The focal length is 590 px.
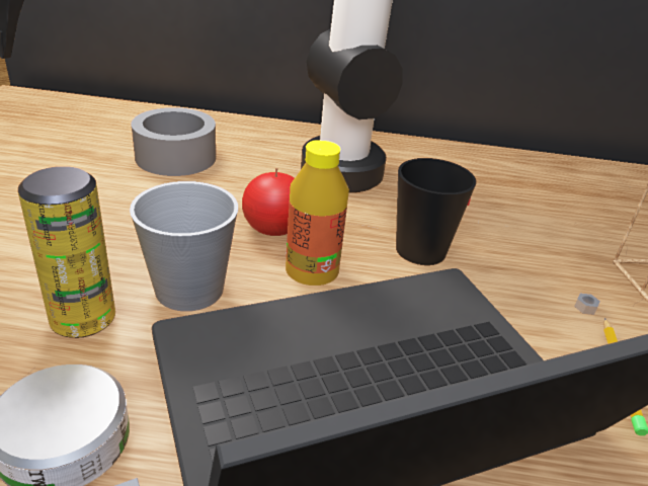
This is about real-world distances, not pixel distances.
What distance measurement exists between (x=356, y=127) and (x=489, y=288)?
0.25m

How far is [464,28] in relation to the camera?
83.2 cm

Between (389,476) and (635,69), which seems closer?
(389,476)

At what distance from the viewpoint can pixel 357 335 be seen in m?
0.49

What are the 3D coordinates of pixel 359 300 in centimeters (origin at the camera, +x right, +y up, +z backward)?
(3.3, -5.2, -53.3)

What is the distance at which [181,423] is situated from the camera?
0.41 m

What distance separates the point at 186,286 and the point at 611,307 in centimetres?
40.8

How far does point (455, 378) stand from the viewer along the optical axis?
1.514 ft

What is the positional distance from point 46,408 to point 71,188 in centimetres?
15.1

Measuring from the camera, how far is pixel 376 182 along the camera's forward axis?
0.73 meters

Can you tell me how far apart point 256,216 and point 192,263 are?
0.423 feet

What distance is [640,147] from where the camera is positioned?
2.944ft

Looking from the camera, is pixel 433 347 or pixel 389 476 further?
pixel 433 347

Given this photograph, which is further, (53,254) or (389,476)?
(53,254)

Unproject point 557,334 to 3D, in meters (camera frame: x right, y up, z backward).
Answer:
(0.214, -0.084, -0.535)

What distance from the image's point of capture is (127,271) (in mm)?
558

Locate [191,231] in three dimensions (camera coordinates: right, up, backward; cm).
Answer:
(-12.4, 1.1, -54.9)

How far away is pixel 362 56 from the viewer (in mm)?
633

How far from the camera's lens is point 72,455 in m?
0.35

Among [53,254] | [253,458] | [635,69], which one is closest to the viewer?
[253,458]

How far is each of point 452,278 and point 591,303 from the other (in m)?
0.14

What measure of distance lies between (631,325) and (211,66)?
679mm

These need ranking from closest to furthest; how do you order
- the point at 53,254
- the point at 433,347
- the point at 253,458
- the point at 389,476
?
the point at 253,458 → the point at 389,476 → the point at 53,254 → the point at 433,347
